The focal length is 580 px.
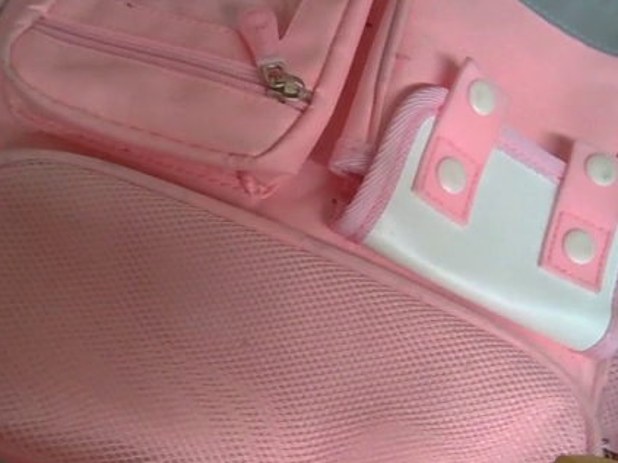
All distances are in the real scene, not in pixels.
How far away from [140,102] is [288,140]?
5.1 centimetres

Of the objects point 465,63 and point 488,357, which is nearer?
point 488,357

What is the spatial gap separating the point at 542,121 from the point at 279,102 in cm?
11.1

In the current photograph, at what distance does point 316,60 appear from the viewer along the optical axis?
214 millimetres

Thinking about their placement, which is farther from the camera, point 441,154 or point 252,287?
point 441,154

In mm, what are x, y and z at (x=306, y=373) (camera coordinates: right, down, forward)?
(-1, 43, 174)

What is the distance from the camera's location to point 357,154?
0.20 metres

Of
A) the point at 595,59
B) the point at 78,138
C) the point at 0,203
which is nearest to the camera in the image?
the point at 0,203

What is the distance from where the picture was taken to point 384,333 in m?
0.19

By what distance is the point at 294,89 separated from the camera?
0.666 feet

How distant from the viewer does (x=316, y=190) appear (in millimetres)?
208

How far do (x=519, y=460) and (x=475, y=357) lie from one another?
1.42 inches

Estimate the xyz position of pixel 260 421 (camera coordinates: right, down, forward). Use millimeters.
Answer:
(-14, 55, 163)

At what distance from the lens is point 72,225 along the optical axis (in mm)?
169

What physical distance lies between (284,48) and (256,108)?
31 mm

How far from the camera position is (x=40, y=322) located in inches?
6.13

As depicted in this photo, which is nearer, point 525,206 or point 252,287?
point 252,287

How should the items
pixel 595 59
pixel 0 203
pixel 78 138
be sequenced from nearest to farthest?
1. pixel 0 203
2. pixel 78 138
3. pixel 595 59

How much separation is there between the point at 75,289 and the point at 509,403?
0.469 feet

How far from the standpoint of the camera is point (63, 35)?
185mm

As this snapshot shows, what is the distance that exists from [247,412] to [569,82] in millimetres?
191

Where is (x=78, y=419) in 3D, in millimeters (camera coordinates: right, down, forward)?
(-62, 50, 147)

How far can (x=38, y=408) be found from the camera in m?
0.14
